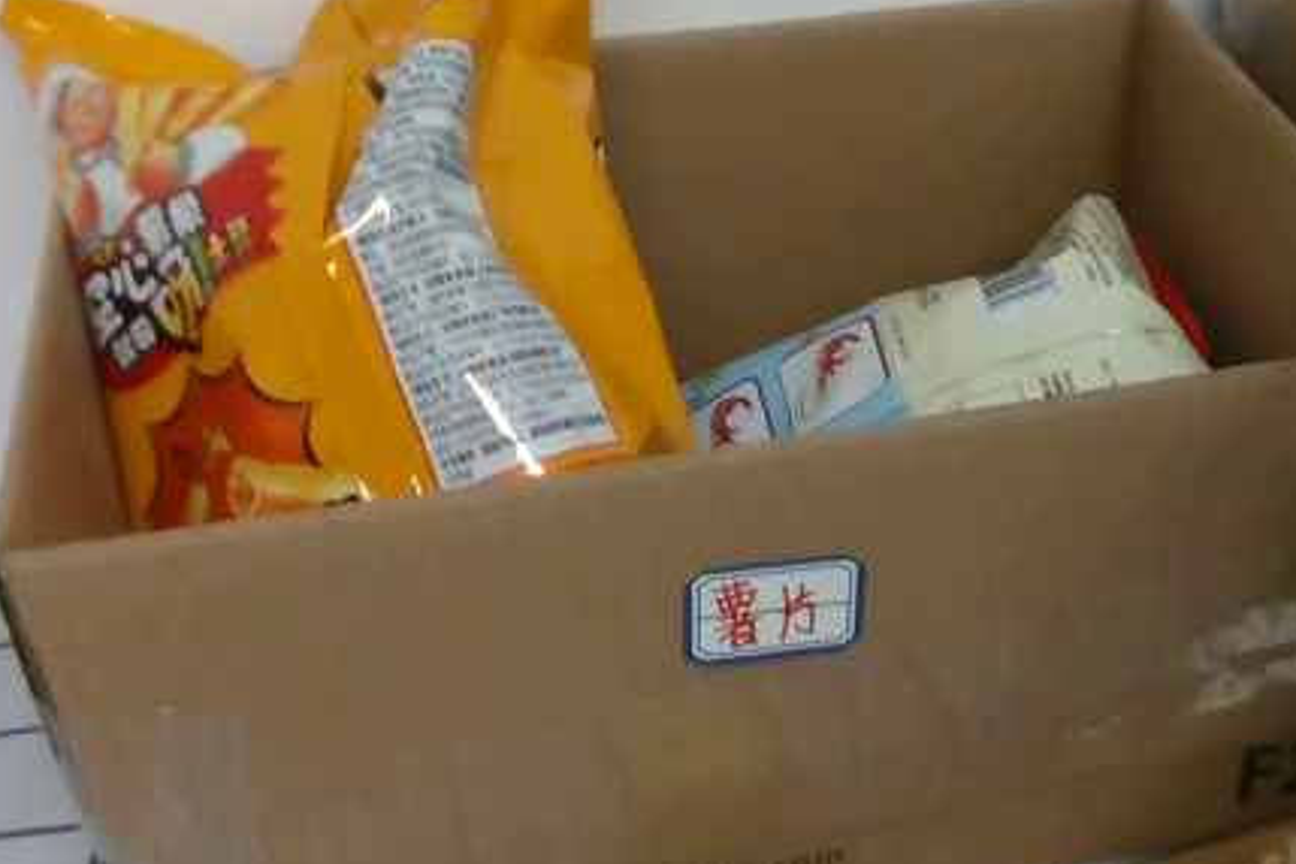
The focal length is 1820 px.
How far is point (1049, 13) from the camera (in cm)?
54.5
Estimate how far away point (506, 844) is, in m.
0.408
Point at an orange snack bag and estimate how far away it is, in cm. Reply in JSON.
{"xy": [361, 267], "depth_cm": 39.9}
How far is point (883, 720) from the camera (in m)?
0.416
